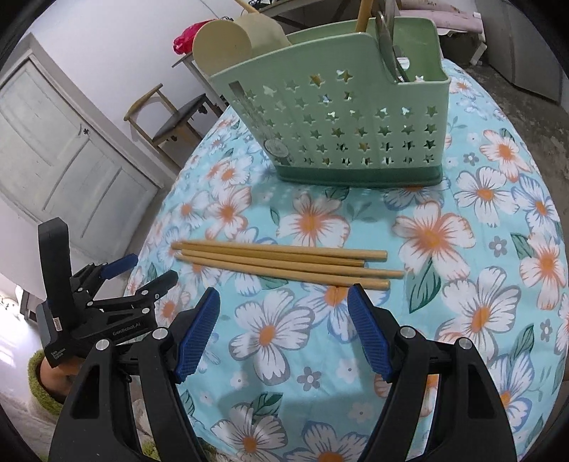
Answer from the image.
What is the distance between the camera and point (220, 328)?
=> 182 millimeters
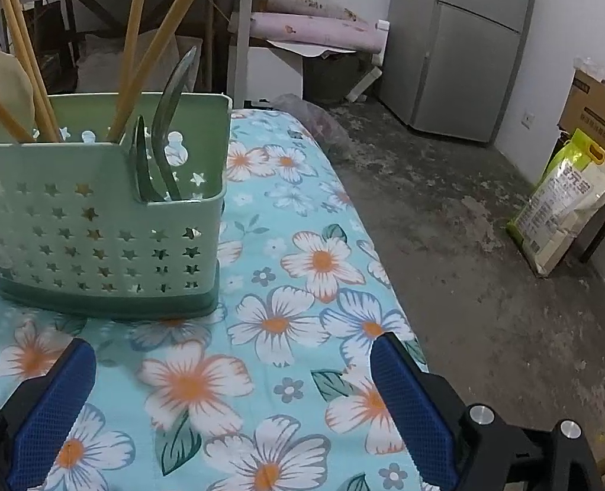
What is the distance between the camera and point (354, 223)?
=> 363 millimeters
